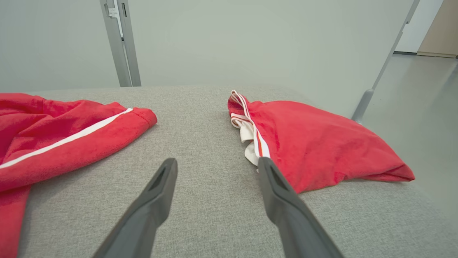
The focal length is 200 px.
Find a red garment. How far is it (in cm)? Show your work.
Pixel: (324, 151)
Edges: (234, 126), (399, 181)
Apparent size = sqrt((399 - 234)**2 + (181 - 126)**2) = 174 px
True size ~ 22.2 cm
Distance from the camera = focal length * true size / apparent size = 200 * 22.2 / 174 = 25.5 cm
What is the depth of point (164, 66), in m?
0.674
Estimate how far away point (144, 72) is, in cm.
67.4
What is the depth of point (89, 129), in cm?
23.6
